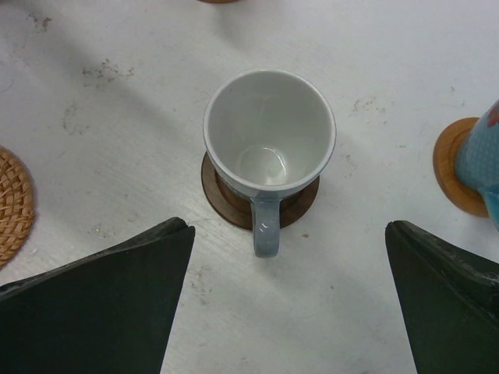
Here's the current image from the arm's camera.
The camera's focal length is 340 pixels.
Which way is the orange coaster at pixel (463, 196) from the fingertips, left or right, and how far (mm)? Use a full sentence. The lateral move that lines the hand up with the orange coaster at pixel (463, 196) is 144 millimetres to the right.
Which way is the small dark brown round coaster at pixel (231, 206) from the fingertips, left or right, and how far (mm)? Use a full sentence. The lateral move that lines the hand up with the small dark brown round coaster at pixel (231, 206) is 43 millimetres to the left.
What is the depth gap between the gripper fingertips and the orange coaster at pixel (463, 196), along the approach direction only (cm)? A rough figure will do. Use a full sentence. Looking down the gripper's axis, the fingertips are behind the orange coaster at pixel (463, 196) by 9 centimetres.
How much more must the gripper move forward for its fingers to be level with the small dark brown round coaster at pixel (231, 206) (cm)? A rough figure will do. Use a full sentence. The forward offset of the small dark brown round coaster at pixel (231, 206) from the gripper's fingertips along the tool axis is 7 centimetres.
